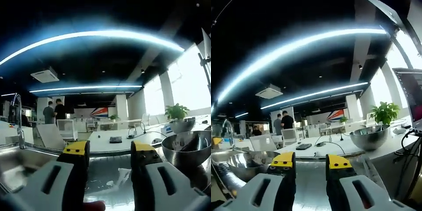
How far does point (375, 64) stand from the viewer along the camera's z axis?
313.1 cm

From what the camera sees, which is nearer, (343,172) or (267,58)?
(343,172)

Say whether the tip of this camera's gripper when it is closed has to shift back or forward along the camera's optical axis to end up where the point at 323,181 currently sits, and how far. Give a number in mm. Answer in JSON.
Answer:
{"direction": "forward", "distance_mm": 80}

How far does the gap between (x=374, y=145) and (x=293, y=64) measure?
2.98 m

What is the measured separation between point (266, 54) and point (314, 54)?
1403 millimetres

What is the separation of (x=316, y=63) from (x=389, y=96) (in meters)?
3.00

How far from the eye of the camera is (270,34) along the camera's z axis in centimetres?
151.6

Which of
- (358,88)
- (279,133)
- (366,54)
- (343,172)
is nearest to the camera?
(343,172)

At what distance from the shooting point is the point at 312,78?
377.7cm

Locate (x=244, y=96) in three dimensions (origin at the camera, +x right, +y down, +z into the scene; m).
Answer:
(-3.466, -0.451, 3.511)

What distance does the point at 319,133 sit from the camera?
572.3 cm

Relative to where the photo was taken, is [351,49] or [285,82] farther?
[285,82]

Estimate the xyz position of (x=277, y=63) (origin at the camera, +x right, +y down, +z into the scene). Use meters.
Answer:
(-1.190, -1.314, 2.497)

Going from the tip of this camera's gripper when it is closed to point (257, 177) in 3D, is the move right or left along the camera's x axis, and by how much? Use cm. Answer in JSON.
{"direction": "left", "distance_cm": 5.3}

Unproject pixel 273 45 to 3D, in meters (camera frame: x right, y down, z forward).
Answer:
(-1.089, -1.556, 1.833)

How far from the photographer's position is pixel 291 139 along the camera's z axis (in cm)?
240.7

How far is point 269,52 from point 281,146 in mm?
3008

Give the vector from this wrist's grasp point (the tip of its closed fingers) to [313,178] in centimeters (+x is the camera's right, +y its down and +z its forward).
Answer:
(-1.2, 17.3, 10.5)

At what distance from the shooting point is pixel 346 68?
339.9 cm

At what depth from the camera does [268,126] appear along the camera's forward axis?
5.15m

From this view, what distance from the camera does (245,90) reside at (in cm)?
312.9

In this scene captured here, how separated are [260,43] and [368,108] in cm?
609.3

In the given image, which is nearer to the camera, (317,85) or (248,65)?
(248,65)

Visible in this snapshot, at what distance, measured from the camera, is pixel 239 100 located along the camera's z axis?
3647 millimetres

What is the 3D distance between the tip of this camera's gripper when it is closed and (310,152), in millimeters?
629

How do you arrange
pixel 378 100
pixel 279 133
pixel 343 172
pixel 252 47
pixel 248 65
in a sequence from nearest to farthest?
pixel 343 172
pixel 252 47
pixel 248 65
pixel 279 133
pixel 378 100

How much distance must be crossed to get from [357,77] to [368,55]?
1.52 meters
